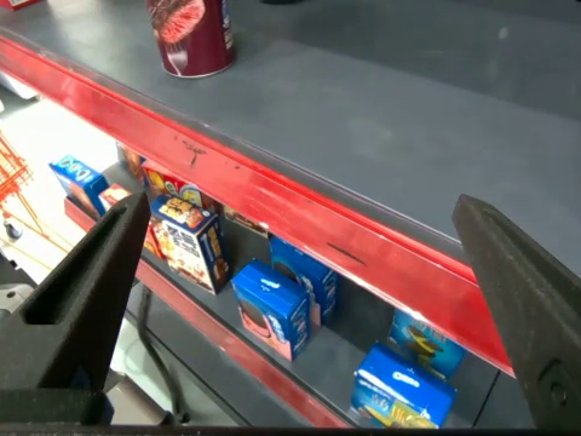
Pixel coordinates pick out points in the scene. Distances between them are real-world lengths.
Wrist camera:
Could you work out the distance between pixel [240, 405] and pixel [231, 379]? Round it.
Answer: 2 in.
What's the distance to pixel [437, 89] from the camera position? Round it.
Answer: 12 in.
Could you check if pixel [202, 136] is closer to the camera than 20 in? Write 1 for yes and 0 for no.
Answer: 1
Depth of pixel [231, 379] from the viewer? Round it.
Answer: 32 in.
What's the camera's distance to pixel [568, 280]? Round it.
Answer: 3 in.
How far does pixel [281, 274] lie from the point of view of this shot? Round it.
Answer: 21 in.
